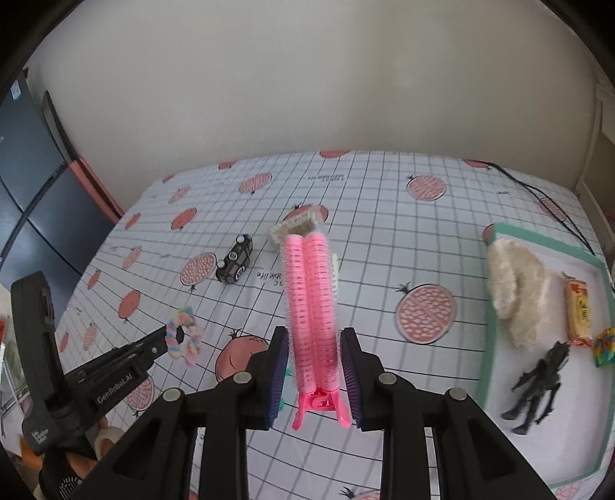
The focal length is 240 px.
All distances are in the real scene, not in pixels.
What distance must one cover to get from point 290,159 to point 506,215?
434 mm

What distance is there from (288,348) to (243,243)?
22.3 cm

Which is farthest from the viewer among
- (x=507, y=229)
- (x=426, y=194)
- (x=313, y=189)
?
(x=313, y=189)

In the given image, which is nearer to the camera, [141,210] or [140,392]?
[140,392]

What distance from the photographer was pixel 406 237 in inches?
11.12

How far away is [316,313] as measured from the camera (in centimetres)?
11.6

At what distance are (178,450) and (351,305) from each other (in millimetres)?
219

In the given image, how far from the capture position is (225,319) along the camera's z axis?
0.277 metres

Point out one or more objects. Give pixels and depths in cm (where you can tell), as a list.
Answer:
- green-rimmed white tray (500,231): 22.2 cm
- pomegranate-print cloth (384,239): 28.9 cm
- pink roller hair clip (312,308): 11.7 cm
- snack bar (577,308)
- small dark toy car (235,260): 29.4 cm
- black cable (508,174)

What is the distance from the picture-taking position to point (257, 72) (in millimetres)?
398

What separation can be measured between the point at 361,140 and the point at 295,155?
0.529 ft

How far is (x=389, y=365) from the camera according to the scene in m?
0.202

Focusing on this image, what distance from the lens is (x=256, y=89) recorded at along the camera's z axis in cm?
43.6

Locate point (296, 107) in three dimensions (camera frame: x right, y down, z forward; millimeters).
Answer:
(-34, -384, 459)

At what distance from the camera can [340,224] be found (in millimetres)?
322

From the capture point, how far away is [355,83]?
373 mm

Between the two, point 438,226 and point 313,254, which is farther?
point 438,226

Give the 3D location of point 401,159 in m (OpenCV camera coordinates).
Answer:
(0.169, -0.208, 0.384)
